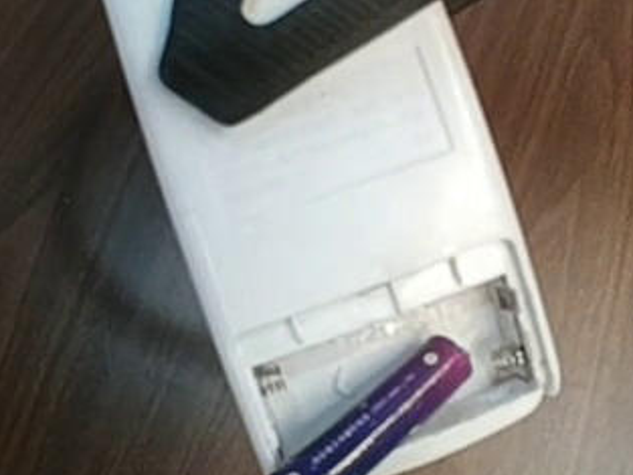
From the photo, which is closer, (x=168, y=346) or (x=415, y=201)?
(x=415, y=201)

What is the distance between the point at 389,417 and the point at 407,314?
1.7cm

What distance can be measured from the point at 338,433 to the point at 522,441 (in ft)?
0.490

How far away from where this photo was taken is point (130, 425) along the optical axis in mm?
225

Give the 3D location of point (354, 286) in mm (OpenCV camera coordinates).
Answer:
(6, 8, 105)

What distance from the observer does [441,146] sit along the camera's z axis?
0.348 feet

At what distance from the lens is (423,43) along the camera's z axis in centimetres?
10.5

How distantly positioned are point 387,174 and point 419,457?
0.048m

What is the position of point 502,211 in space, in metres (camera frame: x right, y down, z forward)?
(0.030, -0.004, 0.108)

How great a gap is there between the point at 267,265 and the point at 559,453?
17.3 cm

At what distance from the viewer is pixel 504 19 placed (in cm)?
27.9

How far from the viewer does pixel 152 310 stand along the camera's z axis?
23.7 centimetres

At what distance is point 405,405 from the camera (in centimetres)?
10.6

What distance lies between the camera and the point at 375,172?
105mm

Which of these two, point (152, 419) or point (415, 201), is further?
point (152, 419)

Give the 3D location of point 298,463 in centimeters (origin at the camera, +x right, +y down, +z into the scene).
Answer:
(-0.3, 3.6, 10.5)

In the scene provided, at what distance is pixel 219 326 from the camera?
4.11 inches

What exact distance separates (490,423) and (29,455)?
17.5 cm

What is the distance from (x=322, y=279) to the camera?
105 millimetres

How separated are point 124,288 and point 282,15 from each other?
0.164 metres

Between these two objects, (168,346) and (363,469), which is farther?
(168,346)

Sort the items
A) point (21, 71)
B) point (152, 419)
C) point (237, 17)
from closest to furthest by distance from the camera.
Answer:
point (237, 17) → point (152, 419) → point (21, 71)

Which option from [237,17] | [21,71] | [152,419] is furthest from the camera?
[21,71]
